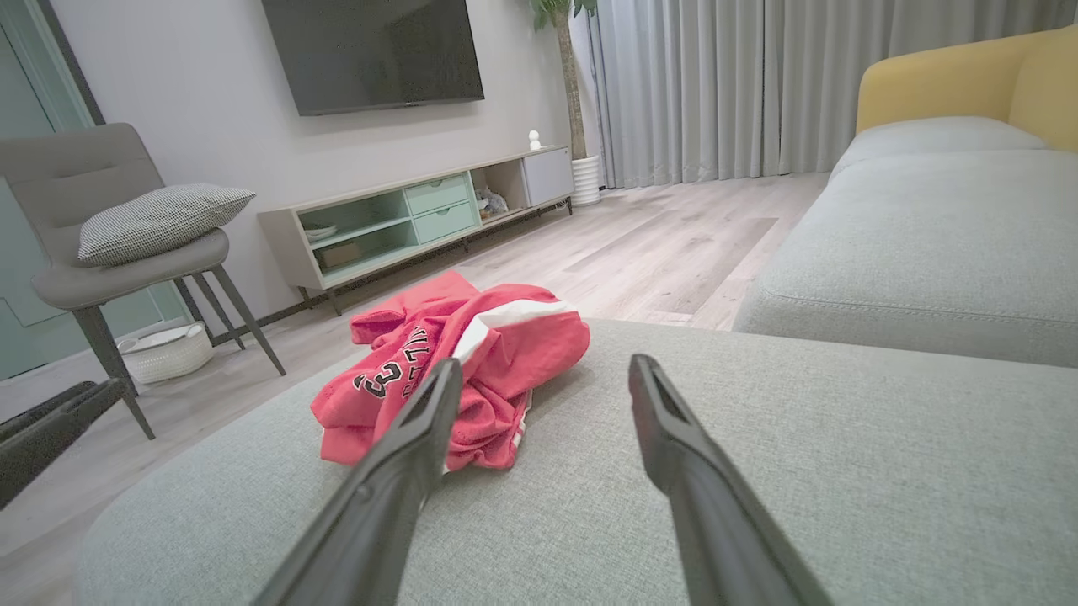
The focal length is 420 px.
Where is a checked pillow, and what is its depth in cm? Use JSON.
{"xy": [159, 220], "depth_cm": 115.8}
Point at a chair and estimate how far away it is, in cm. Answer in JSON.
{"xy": [77, 169], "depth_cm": 124.2}
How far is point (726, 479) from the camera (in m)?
0.069
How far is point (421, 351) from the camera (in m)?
0.284
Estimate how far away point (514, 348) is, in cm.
31.1
